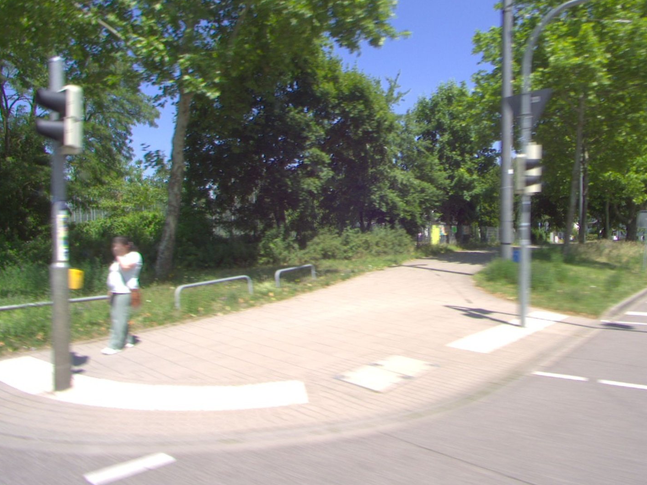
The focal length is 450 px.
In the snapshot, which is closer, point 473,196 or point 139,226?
point 139,226

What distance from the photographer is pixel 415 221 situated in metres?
22.7

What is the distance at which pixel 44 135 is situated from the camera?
23.0 meters

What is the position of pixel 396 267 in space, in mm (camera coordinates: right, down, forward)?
(2729, 882, 16498)

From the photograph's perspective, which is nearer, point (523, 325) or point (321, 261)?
point (523, 325)

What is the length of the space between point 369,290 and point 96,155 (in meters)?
16.9

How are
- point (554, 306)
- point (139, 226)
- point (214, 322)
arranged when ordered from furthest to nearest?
point (139, 226)
point (554, 306)
point (214, 322)

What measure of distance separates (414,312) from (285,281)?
376cm

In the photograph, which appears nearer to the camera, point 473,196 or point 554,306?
point 554,306

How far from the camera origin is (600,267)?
16.6 metres

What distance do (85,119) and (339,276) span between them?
9132 mm

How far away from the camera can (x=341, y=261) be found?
1749 cm

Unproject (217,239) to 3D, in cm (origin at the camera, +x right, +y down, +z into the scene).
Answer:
(-417, -10, 1820)

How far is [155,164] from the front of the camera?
12890 mm

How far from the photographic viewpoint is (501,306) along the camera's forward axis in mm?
9419

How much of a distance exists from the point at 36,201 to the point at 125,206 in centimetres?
775

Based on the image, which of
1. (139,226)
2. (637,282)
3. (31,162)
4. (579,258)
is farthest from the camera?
(31,162)

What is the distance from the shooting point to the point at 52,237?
812 inches

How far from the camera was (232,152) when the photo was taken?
1788cm

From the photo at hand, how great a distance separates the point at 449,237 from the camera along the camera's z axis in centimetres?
2957

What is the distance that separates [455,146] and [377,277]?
17.6m

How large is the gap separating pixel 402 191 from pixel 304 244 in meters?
8.43

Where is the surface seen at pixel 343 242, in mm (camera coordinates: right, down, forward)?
(874, 24, 18863)
